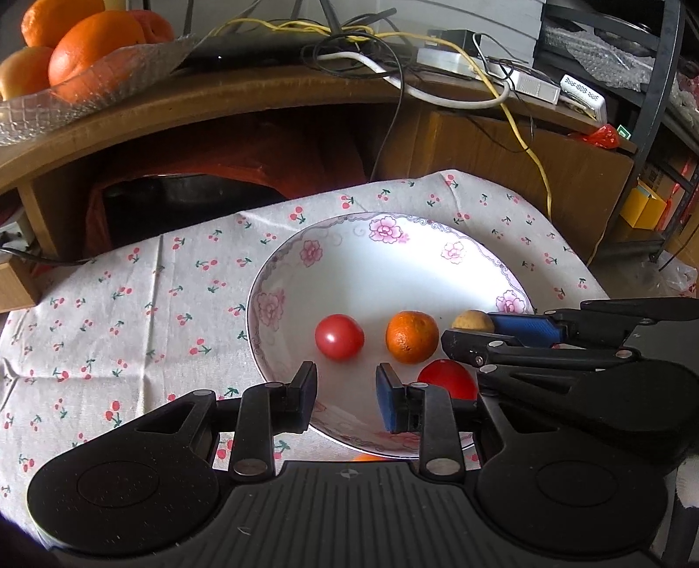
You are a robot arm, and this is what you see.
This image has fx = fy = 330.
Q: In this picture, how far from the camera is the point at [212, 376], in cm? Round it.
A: 18
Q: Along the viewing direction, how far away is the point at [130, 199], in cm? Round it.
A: 27
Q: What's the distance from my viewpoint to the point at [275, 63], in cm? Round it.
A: 25
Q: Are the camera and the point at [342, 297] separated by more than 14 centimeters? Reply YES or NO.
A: YES
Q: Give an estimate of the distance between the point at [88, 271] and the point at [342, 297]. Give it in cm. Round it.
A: 23
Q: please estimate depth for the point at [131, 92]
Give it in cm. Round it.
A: 18
